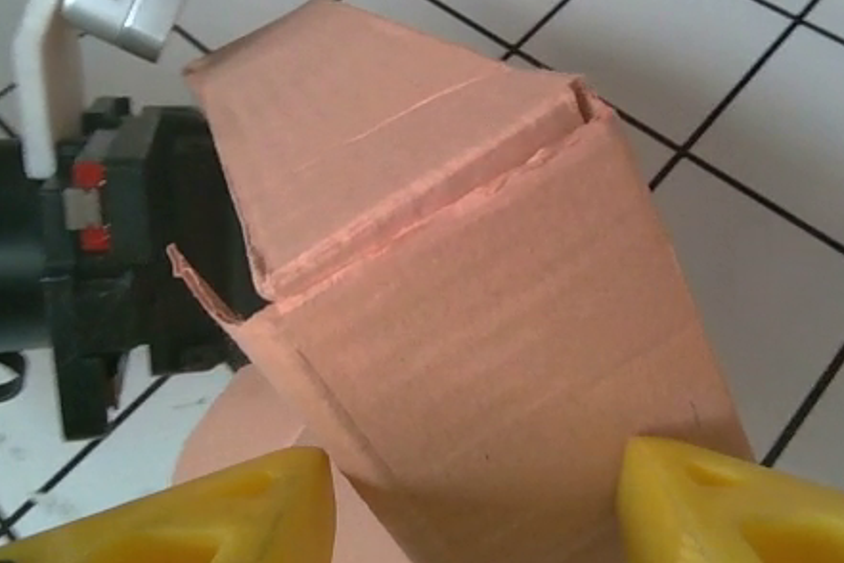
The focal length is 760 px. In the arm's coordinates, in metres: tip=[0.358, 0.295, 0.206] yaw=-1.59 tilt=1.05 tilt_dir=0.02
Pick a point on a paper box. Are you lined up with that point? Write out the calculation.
Paper box: pixel (483, 320)
Where the gripper would land, going straight down: (475, 482)
Offset right in the picture ≈ 0.003 m
Offset up in the picture ≈ 0.010 m
Picture right, in the arm's axes = (cos(yaw), sin(yaw)) = (cos(-1.59), sin(-1.59)) = (-0.019, -1.000)
Picture up, in the arm's axes = (-sin(yaw), cos(yaw)) = (1.000, -0.019)
Move = offset right × picture right + offset up × picture up = 0.003 × (-0.019, -1.000) + 0.010 × (1.000, -0.019) = (0.010, -0.003) m
New position = tip + move = (0.358, 0.295) + (0.010, -0.003) = (0.368, 0.292) m
Distance to move = √(0.010² + (-0.003)²) = 0.010 m
Lined up (within 0.02 m)? 0.010 < 0.02, so yes
